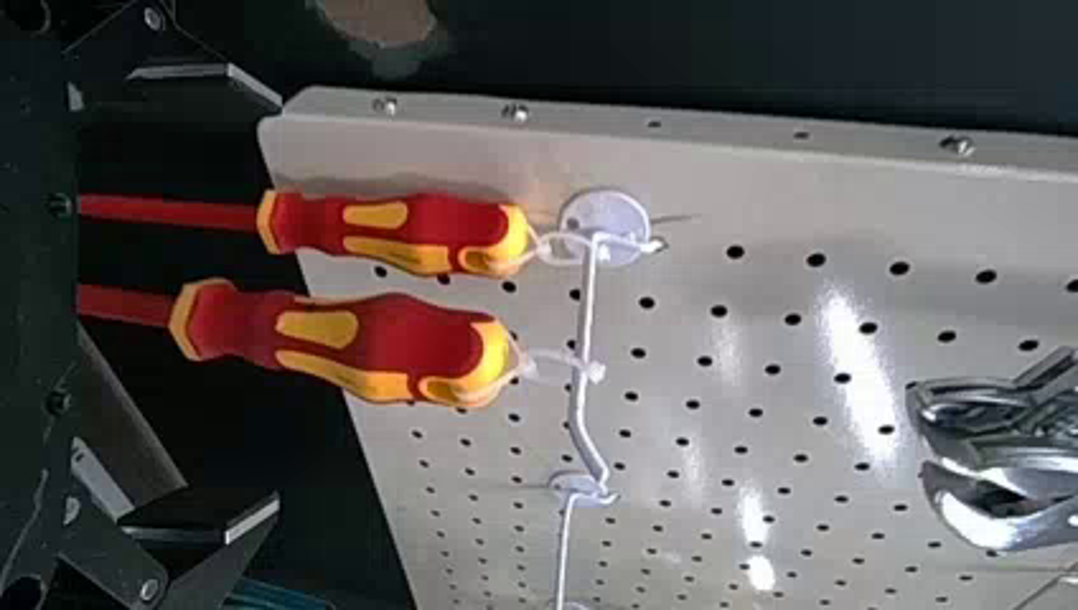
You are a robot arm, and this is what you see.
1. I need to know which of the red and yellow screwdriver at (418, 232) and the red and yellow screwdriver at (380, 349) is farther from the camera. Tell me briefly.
the red and yellow screwdriver at (418, 232)
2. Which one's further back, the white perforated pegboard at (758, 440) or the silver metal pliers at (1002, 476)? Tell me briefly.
The white perforated pegboard, I'd say.
